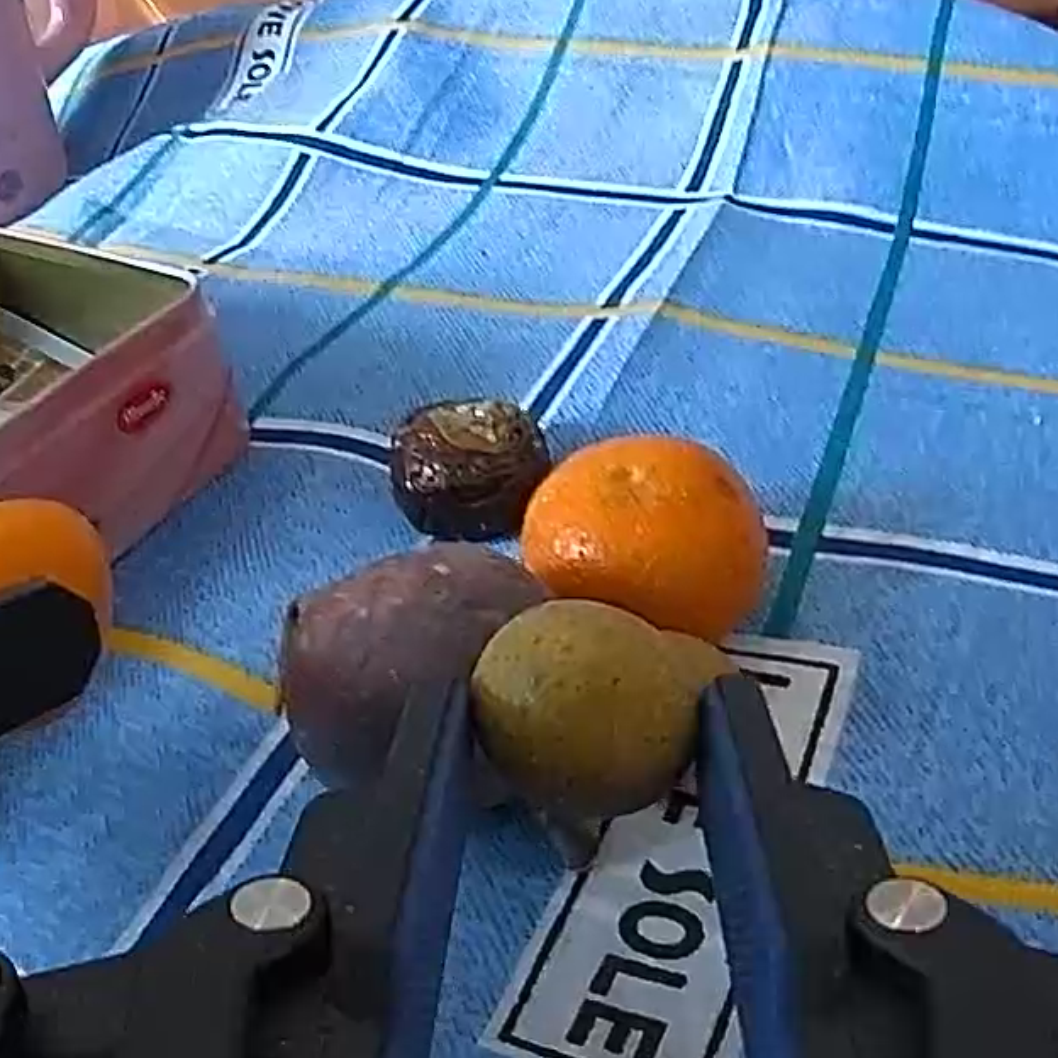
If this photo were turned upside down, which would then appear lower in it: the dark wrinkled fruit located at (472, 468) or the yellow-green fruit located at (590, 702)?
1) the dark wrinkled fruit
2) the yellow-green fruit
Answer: 1
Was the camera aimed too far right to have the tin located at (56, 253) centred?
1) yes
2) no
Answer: 1
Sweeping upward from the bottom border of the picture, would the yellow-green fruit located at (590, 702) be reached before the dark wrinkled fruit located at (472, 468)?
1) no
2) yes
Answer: 2
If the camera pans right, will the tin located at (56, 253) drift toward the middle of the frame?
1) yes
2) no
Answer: 2
